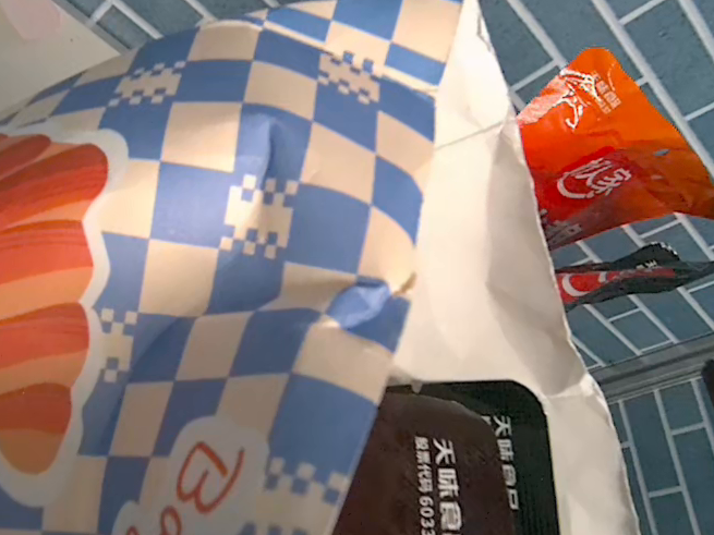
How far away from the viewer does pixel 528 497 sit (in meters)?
0.198

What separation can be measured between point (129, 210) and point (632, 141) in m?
0.380

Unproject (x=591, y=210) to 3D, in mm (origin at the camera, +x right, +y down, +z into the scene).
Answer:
(139, -32, 512)

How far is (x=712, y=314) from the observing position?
97.6 centimetres

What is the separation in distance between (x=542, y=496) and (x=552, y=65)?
0.493 meters

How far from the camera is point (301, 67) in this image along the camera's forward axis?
0.143 m

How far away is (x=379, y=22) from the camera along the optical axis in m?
0.173

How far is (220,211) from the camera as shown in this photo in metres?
0.129

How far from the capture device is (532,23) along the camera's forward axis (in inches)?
23.69

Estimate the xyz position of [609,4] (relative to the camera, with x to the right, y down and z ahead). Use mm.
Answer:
(174, -178, 598)

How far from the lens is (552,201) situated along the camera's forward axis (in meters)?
0.494

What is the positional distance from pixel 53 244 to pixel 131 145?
0.022m

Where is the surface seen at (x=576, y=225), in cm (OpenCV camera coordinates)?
(13.5, -2.5, 52.9)

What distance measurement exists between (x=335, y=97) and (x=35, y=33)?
398 millimetres

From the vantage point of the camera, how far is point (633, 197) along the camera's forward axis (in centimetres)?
50.4

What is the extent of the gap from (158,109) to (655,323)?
93.9 cm

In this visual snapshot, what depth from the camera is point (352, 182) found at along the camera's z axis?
133 millimetres
